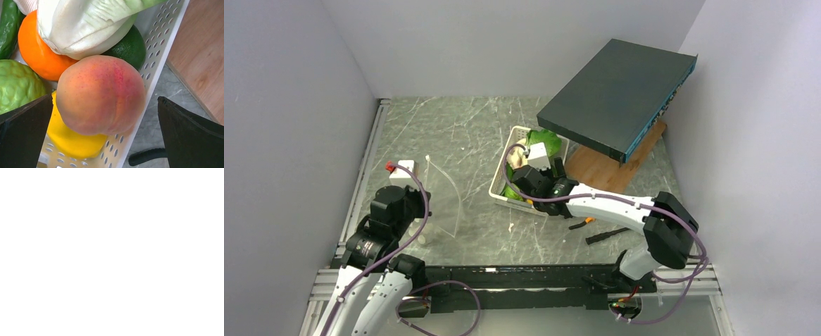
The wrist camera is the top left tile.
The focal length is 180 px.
I'm wondering how far the lettuce at (97, 16) is from the peach at (99, 91). I need it in cm. Reply in plain English.
Straight-line distance, the peach at (99, 91) to the lettuce at (97, 16): 5.7 centimeters.
Determine whether the point at (30, 128) is positioned farther from the camera than the lettuce at (97, 16).
No.
I want to know how far the peach at (99, 91) is from the camera. I need it in cm. Answer in a sentence.
The range from the camera to the peach at (99, 91) is 13.7 centimeters.
Which has the larger distance to the camera, the point at (88, 39) or the point at (115, 138)? Answer in a sentence.
Of the two, the point at (88, 39) and the point at (115, 138), the farther is the point at (115, 138).
Which is further off, the point at (24, 28) or the point at (81, 24)? Answer in a sentence.
Of the point at (24, 28) and the point at (81, 24), the more remote from the camera is the point at (24, 28).
